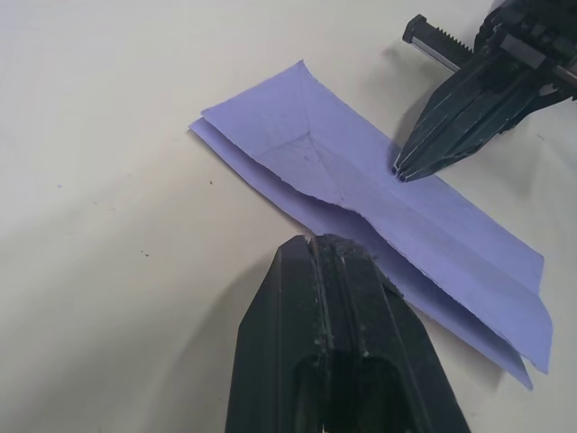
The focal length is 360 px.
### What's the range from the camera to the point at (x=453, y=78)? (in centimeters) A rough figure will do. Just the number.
16

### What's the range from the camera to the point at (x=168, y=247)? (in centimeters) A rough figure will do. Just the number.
10

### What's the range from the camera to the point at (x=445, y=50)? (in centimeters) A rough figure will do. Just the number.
18

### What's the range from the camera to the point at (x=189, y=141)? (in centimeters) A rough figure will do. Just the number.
12

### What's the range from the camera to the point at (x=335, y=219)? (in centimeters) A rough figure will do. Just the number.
12

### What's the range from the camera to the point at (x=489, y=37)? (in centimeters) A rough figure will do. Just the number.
16

